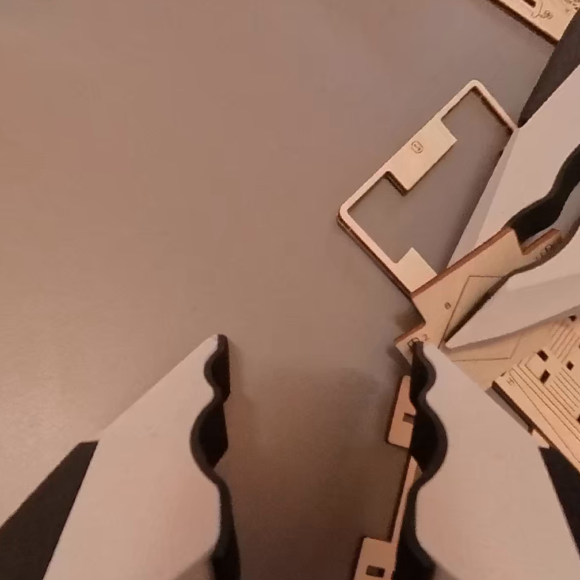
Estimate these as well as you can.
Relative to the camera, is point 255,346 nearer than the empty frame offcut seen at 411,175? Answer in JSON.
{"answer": true}

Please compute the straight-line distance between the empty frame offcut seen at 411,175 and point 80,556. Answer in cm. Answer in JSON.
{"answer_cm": 16.6}

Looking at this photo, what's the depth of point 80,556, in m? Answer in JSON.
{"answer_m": 0.066}

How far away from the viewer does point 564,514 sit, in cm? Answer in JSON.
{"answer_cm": 6.9}

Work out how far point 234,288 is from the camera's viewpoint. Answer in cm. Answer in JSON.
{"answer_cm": 16.2}

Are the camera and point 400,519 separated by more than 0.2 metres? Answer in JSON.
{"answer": false}

